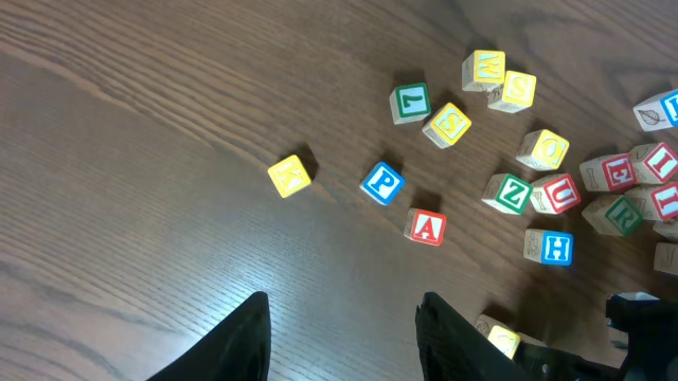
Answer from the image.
### Which way should the yellow block seen at (502, 338) be pushed to move it toward the nearest side edge of the photo, right or left?
Right.

### In a Ken Burns effect going from the yellow block seen at (502, 338) to the blue block seen at (382, 184), does the view drift left or right?
Left.

### Scanning the photo from top to bottom, do you reach the yellow block seen at (502, 338) before the blue block seen at (382, 184)?
No.

